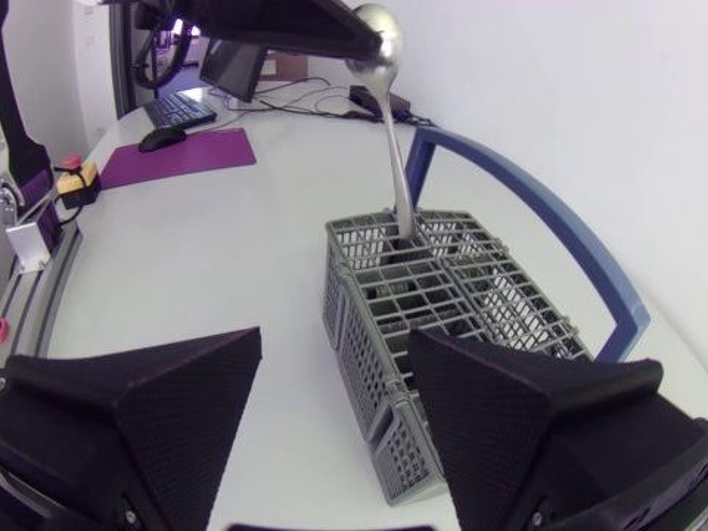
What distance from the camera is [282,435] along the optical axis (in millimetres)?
249

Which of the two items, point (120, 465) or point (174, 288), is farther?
point (174, 288)

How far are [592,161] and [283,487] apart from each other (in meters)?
0.708

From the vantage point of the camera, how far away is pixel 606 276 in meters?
0.113

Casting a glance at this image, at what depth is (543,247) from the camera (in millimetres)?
511

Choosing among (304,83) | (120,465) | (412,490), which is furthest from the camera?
(304,83)

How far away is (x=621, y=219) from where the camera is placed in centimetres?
47.9

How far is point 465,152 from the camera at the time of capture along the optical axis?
19.0cm

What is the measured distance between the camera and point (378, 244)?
273mm

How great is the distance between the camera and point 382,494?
219 millimetres

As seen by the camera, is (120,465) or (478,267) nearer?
(120,465)

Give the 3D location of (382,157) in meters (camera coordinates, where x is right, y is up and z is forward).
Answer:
(0.065, 0.239, 0.715)

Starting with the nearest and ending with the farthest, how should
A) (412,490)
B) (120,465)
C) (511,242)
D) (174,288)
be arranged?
(120,465), (412,490), (174,288), (511,242)

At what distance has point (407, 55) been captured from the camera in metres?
0.980

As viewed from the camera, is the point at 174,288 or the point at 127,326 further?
the point at 174,288

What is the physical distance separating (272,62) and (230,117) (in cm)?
131.4

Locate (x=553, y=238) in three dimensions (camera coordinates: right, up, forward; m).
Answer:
(0.368, 0.046, 0.537)

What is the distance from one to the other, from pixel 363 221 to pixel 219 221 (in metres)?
0.279

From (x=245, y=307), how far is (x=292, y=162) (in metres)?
0.385

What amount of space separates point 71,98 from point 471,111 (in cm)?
288.4

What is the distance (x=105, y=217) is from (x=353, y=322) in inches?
18.72

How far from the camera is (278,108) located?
3.102ft

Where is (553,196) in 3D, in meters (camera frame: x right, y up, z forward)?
(0.102, 0.033, 0.146)
